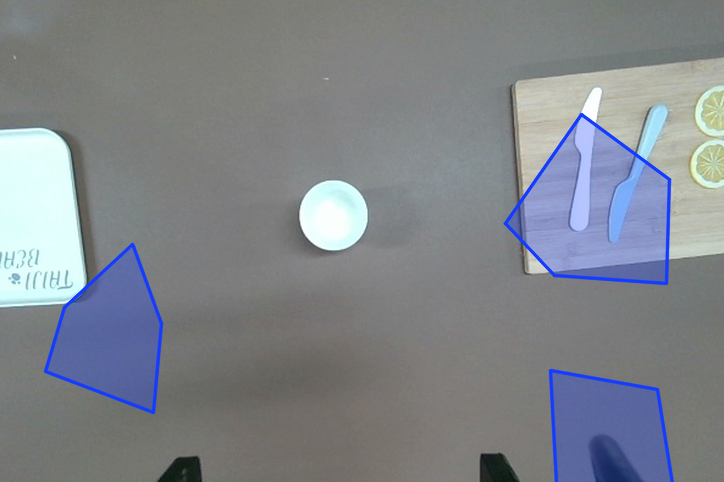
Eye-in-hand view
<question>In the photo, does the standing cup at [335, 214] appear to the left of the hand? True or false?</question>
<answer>true</answer>
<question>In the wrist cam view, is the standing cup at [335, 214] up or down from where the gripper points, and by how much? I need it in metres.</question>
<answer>0.102 m up</answer>
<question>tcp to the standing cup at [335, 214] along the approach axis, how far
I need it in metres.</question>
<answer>0.405 m</answer>
